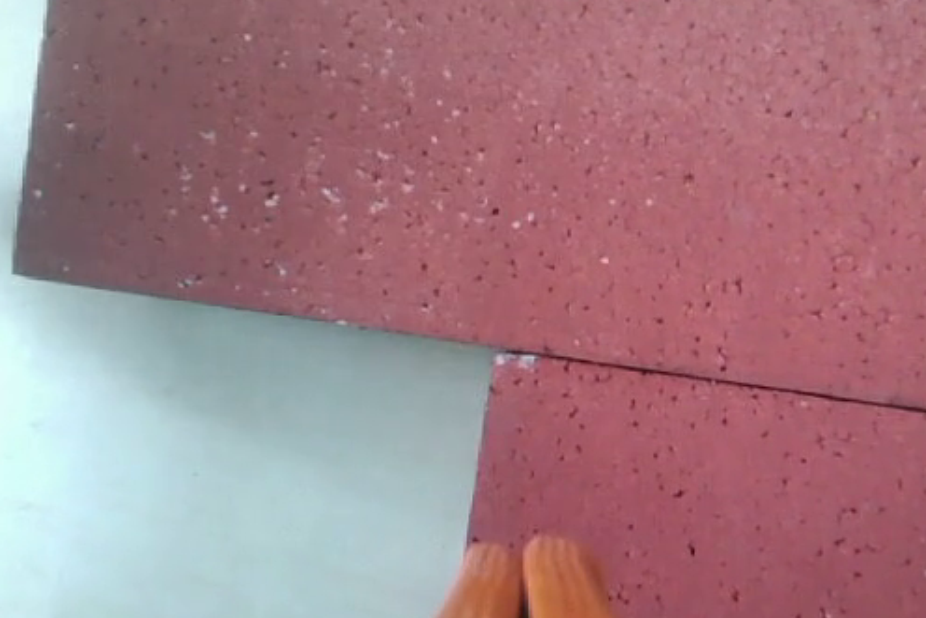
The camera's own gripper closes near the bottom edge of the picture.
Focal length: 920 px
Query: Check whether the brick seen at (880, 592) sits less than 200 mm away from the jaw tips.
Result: Yes
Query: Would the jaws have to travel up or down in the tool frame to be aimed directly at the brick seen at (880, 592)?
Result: Down
